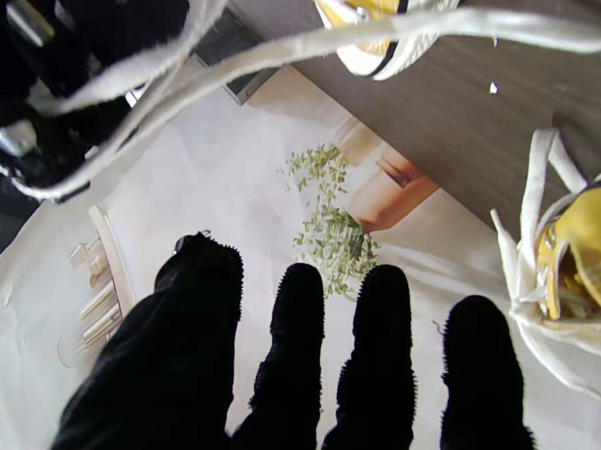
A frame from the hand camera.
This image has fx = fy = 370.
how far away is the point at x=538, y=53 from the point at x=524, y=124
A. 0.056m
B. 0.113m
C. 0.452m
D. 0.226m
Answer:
A
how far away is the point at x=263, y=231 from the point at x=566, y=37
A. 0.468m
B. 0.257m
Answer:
A
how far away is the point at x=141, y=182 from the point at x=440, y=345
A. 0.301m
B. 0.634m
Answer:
B
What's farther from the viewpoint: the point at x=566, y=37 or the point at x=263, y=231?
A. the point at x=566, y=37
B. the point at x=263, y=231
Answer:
B
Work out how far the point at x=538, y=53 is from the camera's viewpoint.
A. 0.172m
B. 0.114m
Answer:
A
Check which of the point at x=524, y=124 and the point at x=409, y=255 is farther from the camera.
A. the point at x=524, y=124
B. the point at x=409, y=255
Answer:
B
